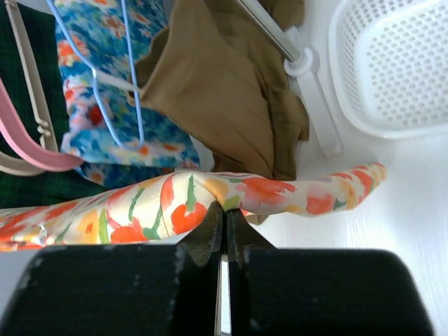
Estimate depth: the white basket @ 398,63.
422 mm.
The surface at 89,88 — depth?
280 mm.
Depth-wise, how much farther is the surface at 190,77 than the skirt @ 140,206?
135 mm.
Does the surface at 397,236 lie beyond 180 mm of the camera? Answer yes or no.
Yes.
Now determine: the surface at 427,200 or the surface at 291,243, which is farther from the camera?
The surface at 291,243.
Looking at this photo, what's the depth of the surface at 247,132?
415 mm.
Is the surface at 438,247 less than 700 mm from the camera? Answer yes or no.
Yes.
